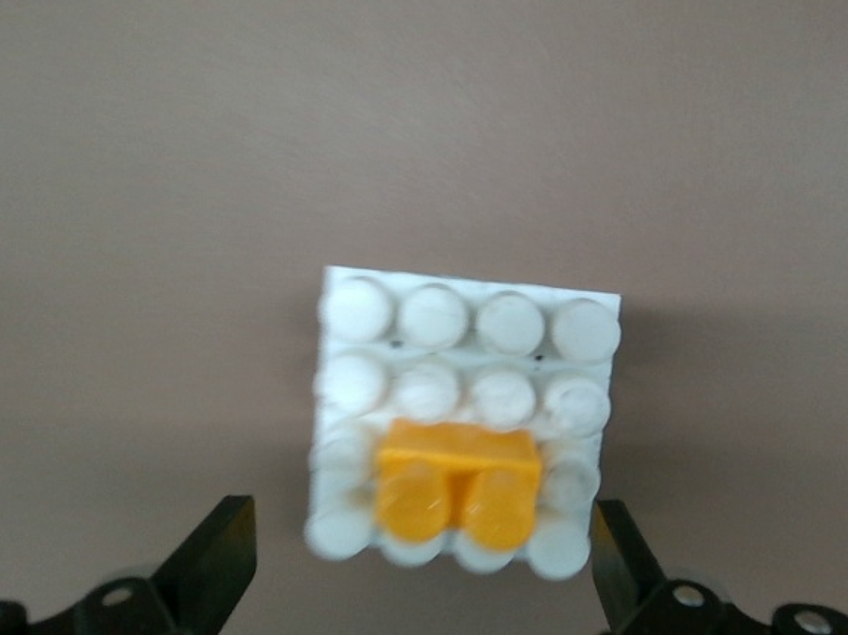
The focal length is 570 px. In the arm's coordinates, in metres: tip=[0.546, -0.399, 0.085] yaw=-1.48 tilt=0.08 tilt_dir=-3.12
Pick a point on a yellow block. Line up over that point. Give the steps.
Yellow block: at (458, 483)
Going straight down, the gripper lands at: (438, 413)
Offset right in the image ≈ 0.008 m
Offset up in the image ≈ -0.020 m
Image right, in the arm's axes = (cos(yaw), sin(yaw)) = (cos(-1.48), sin(-1.48)) = (0.091, -0.996)
Image up, in the arm's axes = (-sin(yaw), cos(yaw)) = (0.996, 0.091)
Move = offset right × image right + offset up × image up = 0.008 × (0.091, -0.996) + (-0.020) × (0.996, 0.091) = (-0.019, -0.010) m
New position = tip + move = (0.546, -0.399) + (-0.019, -0.010) = (0.527, -0.409) m
Distance to move = √((-0.019)² + (-0.010)²) = 0.021 m
Already lined up (within 0.02 m)? 0.021 ≥ 0.02, so no
